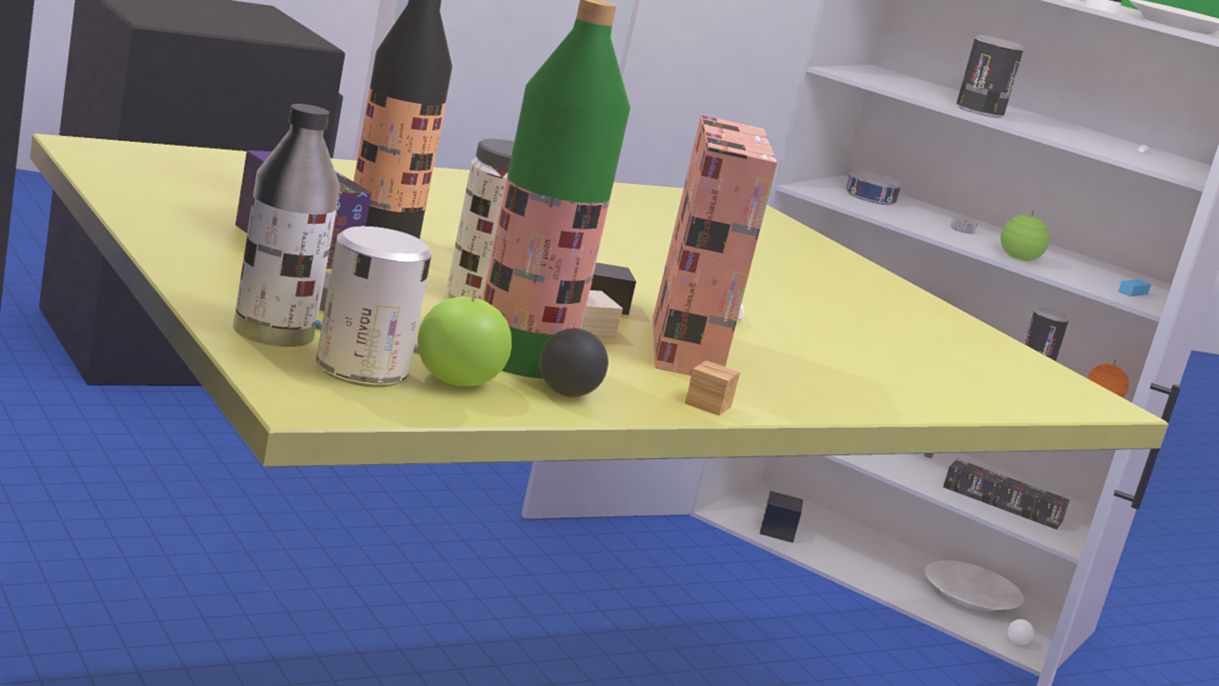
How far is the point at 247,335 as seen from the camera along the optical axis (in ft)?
4.403

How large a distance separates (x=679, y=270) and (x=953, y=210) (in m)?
1.405

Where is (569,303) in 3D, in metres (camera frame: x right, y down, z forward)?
(-0.033, -0.033, 1.391)

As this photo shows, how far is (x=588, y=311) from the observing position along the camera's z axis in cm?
152.9

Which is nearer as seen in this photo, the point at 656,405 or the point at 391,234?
the point at 391,234

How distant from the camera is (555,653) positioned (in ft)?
7.502

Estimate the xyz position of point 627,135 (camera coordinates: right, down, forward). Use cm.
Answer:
(2.6, -30.9, 249.3)

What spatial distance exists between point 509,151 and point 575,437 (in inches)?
12.63

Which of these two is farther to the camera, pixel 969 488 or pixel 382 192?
pixel 969 488

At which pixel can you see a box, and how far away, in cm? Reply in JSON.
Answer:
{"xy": [712, 245], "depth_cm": 146.0}

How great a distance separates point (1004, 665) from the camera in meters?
2.553

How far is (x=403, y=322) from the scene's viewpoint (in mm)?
1291

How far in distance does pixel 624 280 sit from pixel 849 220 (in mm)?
1322

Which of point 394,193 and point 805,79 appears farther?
point 805,79

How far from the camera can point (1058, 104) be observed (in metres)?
2.649

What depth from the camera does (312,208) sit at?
1.311 m

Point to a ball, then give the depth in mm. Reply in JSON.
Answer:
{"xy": [573, 362], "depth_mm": 1346}

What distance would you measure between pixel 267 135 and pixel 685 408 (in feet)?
5.141

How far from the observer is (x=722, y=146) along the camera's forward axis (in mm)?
1450
